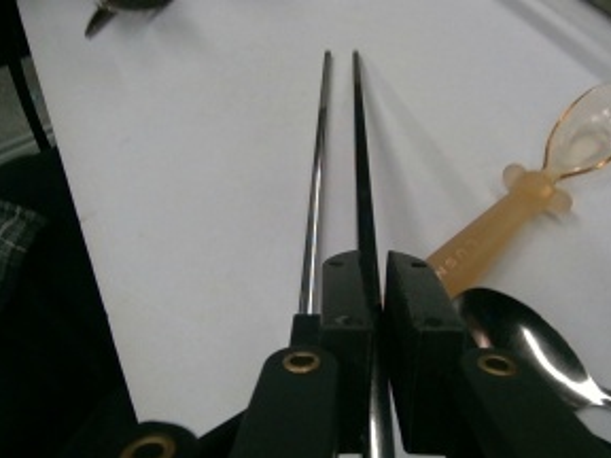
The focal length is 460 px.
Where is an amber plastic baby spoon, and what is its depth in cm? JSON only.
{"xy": [599, 121], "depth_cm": 19.0}
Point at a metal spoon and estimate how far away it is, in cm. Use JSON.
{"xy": [505, 325], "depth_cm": 14.3}
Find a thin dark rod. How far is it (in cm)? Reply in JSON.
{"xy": [312, 230], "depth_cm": 18.3}
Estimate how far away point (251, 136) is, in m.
0.212
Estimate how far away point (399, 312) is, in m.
0.085
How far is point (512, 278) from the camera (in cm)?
16.2
